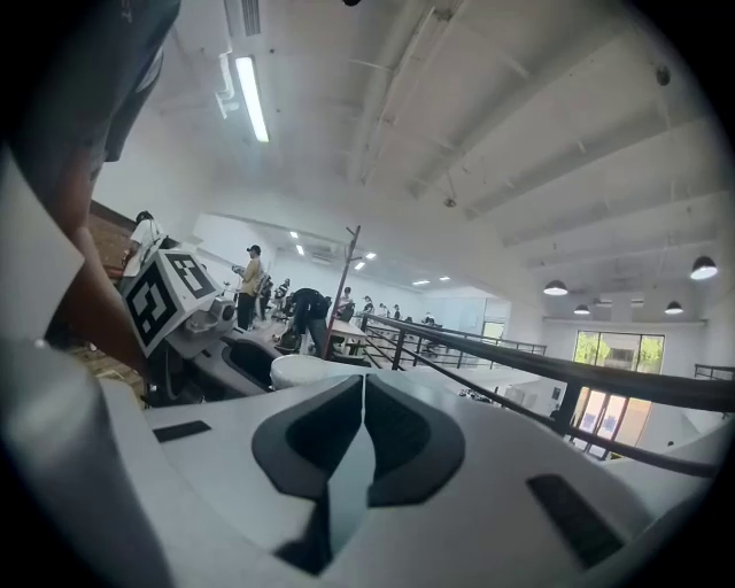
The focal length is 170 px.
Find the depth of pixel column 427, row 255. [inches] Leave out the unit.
140.5

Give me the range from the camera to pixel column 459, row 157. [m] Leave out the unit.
2.060

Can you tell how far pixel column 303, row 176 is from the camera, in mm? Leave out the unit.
2997

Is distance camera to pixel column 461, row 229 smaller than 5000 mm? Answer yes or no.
yes

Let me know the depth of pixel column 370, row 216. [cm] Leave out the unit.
330.5

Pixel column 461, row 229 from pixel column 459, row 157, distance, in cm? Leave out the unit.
184.9

